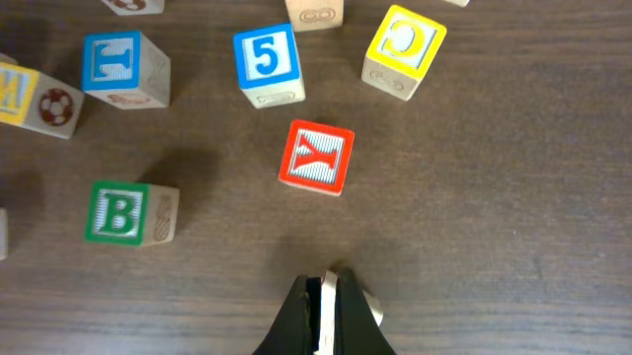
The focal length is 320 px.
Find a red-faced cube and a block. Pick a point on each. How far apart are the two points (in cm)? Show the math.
Red-faced cube: pixel (314, 164), depth: about 15.0 cm
Block: pixel (125, 78), depth: about 16.1 cm
Gap in the image plane: about 10.5 cm
Depth gap = 16.1 - 15.0 = 1.1 cm
Total distance = sqrt(gap in the image plane^2 + depth gap^2) = sqrt(10.5^2 + 1.1^2) = 10.6 cm
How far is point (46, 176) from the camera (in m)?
0.191
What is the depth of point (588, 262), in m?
0.165
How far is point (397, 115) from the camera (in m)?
0.181
